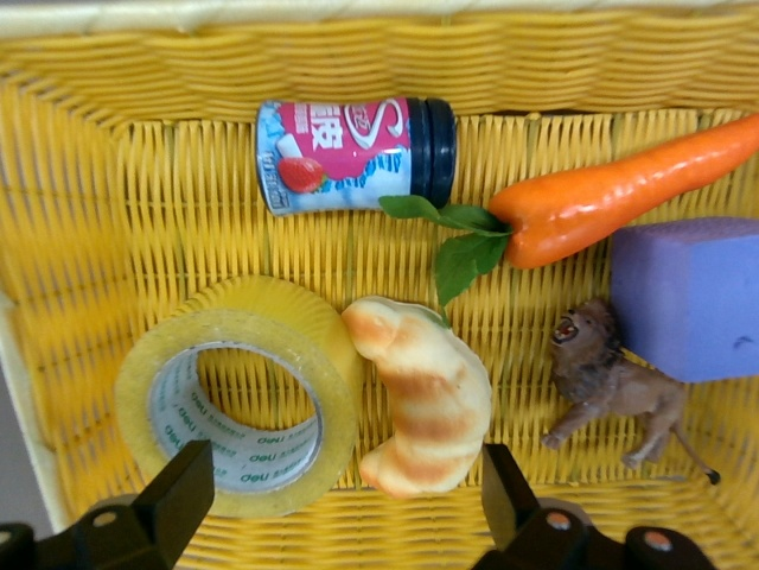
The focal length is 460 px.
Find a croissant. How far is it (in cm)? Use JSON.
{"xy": [435, 380], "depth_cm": 21.7}
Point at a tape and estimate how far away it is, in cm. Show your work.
Location: (269, 474)
Edge pixels: (135, 458), (354, 349)
Size in the image = sqrt((354 - 135)^2 + (458 - 349)^2) = 245 px
Actual size ≈ 11.6 cm
Distance from the camera = focal length * actual size / size in the image = 460 * 11.6 / 245 = 21.8 cm
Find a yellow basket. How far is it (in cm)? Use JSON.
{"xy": [133, 208], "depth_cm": 23.1}
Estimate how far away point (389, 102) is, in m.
0.186
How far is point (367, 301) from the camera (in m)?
0.237
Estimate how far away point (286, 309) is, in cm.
21.0
